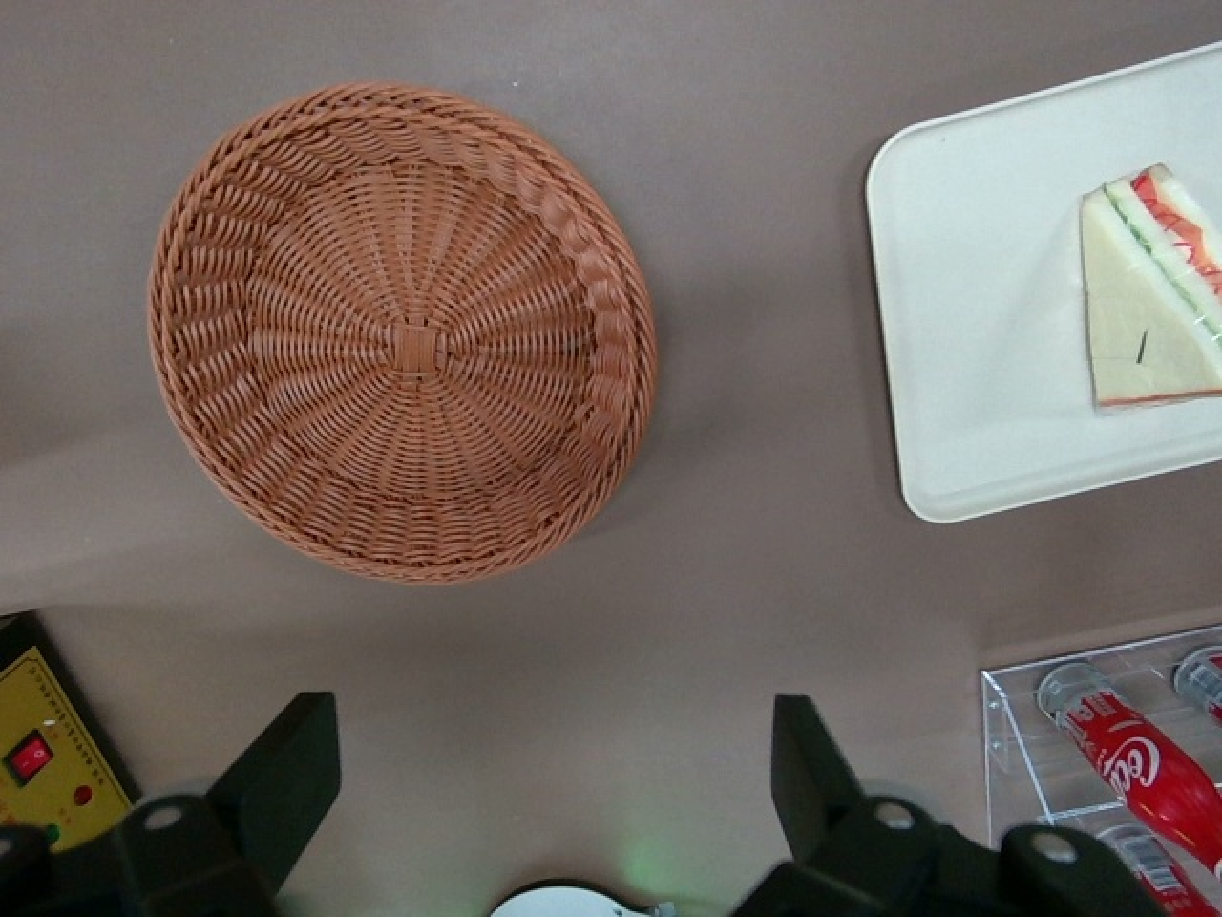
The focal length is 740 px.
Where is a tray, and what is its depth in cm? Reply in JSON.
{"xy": [974, 191], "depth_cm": 45.0}
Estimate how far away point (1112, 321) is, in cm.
45.6
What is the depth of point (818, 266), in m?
0.47
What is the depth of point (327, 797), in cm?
14.3
